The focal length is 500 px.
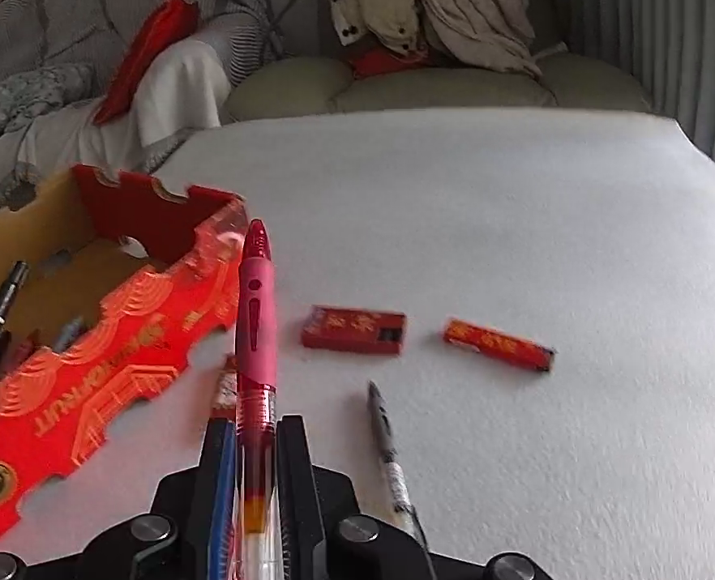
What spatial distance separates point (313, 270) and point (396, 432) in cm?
16.9

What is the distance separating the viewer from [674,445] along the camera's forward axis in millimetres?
248

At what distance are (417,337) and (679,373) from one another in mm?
192

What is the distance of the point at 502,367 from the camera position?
311 mm

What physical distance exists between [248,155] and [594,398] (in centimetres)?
49.0

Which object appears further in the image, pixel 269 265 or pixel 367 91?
pixel 367 91

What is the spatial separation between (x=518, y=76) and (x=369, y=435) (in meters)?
1.04

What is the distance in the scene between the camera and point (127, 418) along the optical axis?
0.29 m

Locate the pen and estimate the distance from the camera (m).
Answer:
(256, 398), 0.119 m

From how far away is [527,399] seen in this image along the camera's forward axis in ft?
0.95

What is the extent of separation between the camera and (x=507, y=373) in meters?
0.31

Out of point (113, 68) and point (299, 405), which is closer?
point (299, 405)

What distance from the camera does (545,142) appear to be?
57.0cm

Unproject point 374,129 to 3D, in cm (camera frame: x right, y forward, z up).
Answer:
(2.8, 63.2, 20.9)

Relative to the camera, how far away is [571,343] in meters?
0.32

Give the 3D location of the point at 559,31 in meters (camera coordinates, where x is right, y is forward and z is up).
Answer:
(0.685, 1.357, 0.808)

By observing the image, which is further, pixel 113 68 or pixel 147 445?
pixel 113 68

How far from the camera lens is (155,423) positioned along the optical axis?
0.954 ft
